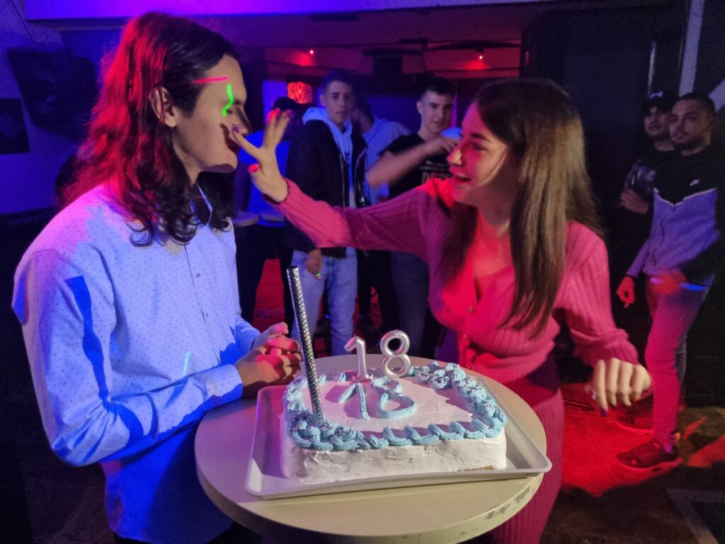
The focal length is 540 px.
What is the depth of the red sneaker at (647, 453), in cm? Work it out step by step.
Opposite edges: (626, 466), (675, 446)
Actual span parallel to the image plane ≈ 25.8 cm
Span in pixels = √((675 − 626)² + (466 − 446)²) = 53 px
Distance = focal length × actual span / span in pixels = 540 × 25.8 / 53 = 262.9 cm
